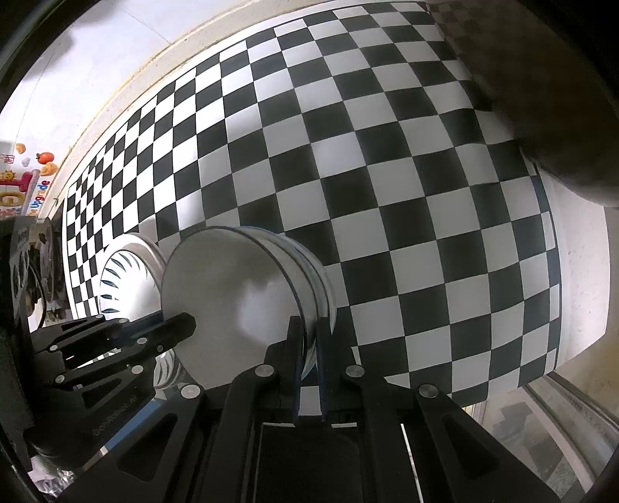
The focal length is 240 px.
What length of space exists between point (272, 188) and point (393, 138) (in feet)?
0.422

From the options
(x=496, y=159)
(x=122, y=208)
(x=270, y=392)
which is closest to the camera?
(x=270, y=392)

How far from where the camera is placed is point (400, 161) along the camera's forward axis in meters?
0.194

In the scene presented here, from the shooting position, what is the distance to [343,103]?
0.667 ft

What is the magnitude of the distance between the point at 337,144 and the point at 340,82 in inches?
3.24

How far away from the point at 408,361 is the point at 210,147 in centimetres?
32.0

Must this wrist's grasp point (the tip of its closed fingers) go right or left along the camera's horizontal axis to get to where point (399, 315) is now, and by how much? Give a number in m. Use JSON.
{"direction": "right", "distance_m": 0.083}

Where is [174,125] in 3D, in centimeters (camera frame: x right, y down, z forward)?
(-19.2, -19.5, 26.1)

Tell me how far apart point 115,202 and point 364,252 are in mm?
408

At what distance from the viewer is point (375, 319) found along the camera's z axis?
20.8cm

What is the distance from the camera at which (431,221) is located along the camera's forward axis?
0.191 m

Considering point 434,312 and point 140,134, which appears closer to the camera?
point 434,312

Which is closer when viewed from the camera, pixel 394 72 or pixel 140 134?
pixel 394 72

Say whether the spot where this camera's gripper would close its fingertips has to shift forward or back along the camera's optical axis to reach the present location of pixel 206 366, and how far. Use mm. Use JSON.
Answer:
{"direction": "forward", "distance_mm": 40}

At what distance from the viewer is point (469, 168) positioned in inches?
6.93

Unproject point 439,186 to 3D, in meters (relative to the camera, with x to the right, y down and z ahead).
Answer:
(0.120, -0.069, 0.186)

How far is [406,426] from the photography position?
60 mm

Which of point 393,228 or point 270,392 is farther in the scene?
point 393,228

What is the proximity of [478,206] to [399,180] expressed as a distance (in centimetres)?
8.3

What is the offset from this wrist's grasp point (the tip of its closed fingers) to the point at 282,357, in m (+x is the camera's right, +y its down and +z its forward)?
(-0.011, 0.001, -0.040)

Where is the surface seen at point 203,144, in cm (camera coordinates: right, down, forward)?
(-12.9, -14.5, 24.7)

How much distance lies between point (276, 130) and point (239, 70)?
0.429 ft

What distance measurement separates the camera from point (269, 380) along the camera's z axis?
0.071 metres

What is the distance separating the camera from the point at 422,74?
0.582 ft

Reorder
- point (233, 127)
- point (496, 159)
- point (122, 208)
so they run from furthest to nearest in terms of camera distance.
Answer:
1. point (122, 208)
2. point (233, 127)
3. point (496, 159)

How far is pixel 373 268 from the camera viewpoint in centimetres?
20.6

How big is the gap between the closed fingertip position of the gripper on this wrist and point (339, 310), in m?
0.092
